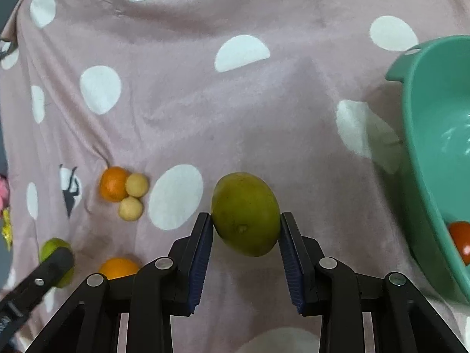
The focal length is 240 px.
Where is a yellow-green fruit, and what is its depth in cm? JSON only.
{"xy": [244, 205], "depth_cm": 10.5}
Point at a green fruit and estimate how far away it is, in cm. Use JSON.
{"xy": [52, 247], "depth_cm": 12.5}
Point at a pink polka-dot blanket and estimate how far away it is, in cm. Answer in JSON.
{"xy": [195, 40], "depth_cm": 27.7}
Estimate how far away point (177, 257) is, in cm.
8.5
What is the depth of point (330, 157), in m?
0.162
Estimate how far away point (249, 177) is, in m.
0.117
